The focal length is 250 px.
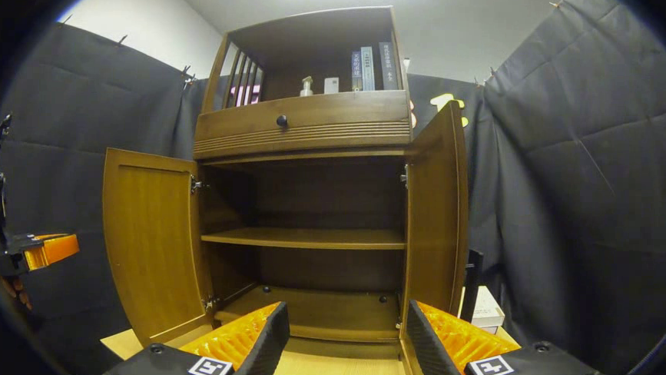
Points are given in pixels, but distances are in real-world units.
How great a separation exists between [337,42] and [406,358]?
1086 millimetres

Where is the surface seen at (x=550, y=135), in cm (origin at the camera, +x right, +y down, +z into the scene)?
(82.2, -24.6, 64.8)

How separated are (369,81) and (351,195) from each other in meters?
0.430

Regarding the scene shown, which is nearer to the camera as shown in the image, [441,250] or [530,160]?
[441,250]

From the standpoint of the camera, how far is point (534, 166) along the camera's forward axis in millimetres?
788

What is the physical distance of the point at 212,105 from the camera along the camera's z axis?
60.7cm

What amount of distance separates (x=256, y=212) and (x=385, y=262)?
1.739ft

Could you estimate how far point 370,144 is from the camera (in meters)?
0.495

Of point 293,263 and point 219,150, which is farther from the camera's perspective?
point 293,263

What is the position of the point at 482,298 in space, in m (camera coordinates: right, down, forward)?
(0.506, 0.422, 0.641)

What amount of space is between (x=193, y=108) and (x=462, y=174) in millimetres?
1333

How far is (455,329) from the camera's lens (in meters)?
0.092

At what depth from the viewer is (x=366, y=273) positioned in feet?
2.767

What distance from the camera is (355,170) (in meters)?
0.837

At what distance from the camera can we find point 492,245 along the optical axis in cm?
103.5

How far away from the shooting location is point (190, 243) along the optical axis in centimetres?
59.7

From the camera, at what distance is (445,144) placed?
0.250 m

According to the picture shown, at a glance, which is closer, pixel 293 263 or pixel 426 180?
pixel 426 180

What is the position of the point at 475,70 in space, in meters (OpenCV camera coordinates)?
(0.860, -0.847, 1.182)

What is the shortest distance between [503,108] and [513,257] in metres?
0.866

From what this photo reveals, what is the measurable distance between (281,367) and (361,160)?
64.8 cm

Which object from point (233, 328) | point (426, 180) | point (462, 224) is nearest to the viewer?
point (233, 328)

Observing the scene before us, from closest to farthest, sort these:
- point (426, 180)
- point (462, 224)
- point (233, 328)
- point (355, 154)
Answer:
point (233, 328) → point (462, 224) → point (426, 180) → point (355, 154)
